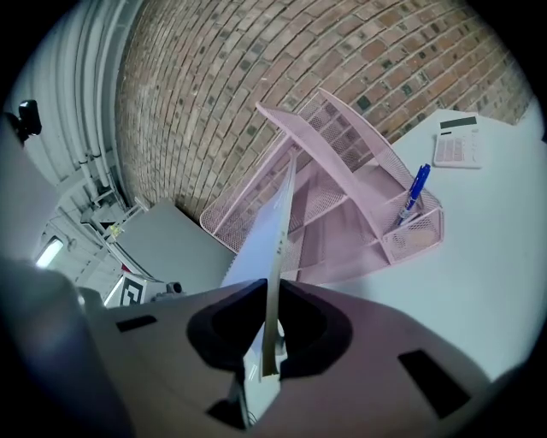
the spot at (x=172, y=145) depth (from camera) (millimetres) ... 600
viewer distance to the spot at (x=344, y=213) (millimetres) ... 202
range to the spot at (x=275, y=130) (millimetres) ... 442
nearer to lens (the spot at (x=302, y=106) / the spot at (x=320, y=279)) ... spot at (x=320, y=279)
